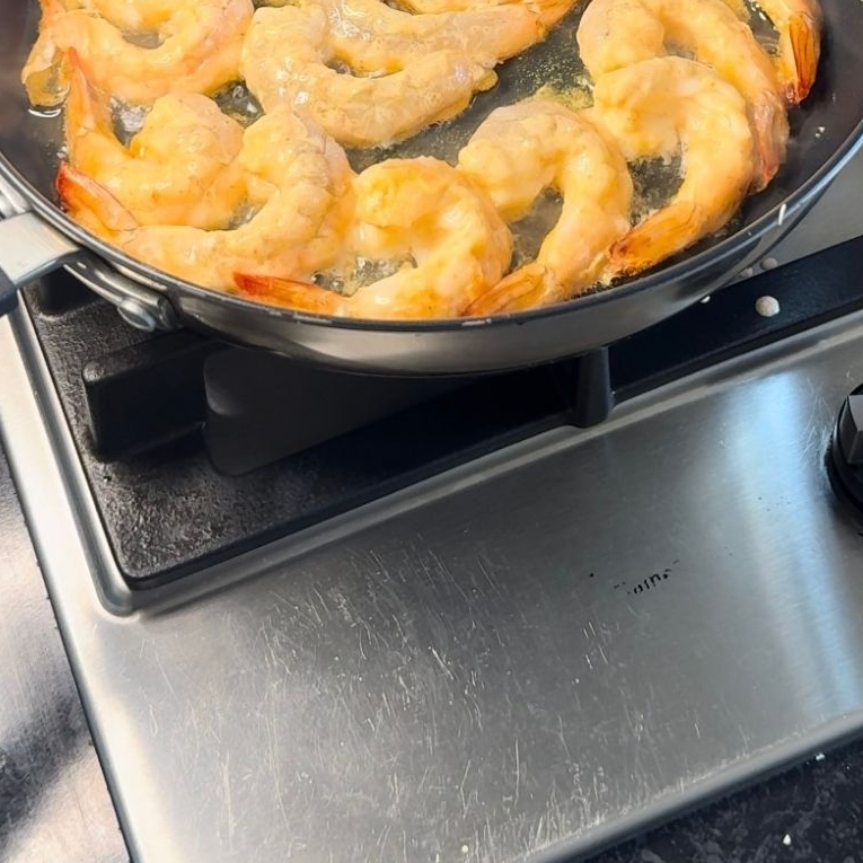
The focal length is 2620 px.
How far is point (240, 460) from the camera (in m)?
0.743
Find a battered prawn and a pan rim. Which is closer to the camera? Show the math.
Battered prawn: at (264, 186), depth ≈ 76.2 cm
Pan rim: at (483, 323), depth ≈ 66.7 cm
Comparison: 66.7 < 76.2
Closer: pan rim
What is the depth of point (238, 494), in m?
0.738
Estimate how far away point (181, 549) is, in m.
0.726
